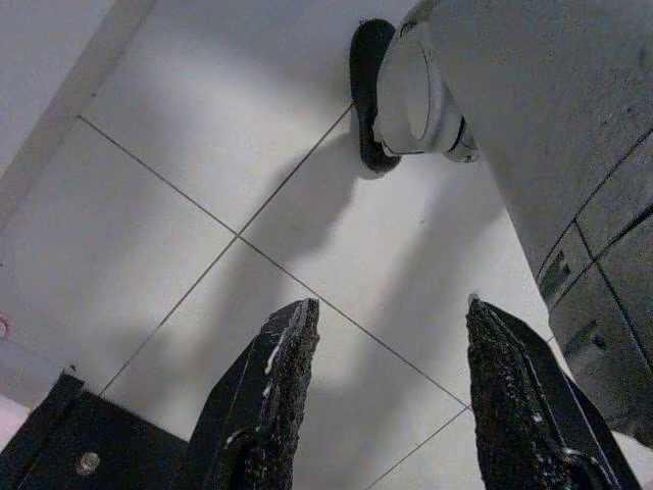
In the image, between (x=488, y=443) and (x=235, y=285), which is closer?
(x=488, y=443)

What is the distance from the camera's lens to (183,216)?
0.611m

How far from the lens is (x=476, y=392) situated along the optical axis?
3.97 inches

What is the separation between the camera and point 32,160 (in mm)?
539

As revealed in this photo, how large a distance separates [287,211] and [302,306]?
51.8 cm

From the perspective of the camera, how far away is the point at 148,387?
0.678 meters

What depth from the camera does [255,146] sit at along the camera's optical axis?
1.937 feet

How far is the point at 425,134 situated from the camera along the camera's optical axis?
26.2 cm

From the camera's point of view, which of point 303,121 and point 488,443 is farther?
point 303,121

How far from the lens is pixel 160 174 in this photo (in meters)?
0.590

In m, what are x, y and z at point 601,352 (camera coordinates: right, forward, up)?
(0.063, 0.096, -0.025)

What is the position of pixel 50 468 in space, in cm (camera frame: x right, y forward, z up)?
(-41.4, 61.5, -33.2)

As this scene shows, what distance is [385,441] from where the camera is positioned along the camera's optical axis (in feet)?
2.484

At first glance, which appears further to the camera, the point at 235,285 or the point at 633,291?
the point at 235,285

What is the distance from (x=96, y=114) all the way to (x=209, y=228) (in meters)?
0.212

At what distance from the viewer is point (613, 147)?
0.093 meters

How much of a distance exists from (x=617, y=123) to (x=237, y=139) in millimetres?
544

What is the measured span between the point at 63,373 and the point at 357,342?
1.549 feet

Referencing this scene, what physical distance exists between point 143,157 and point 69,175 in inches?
4.15

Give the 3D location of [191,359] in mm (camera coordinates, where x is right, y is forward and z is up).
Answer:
(-225, 673, -188)

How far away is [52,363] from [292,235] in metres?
0.431
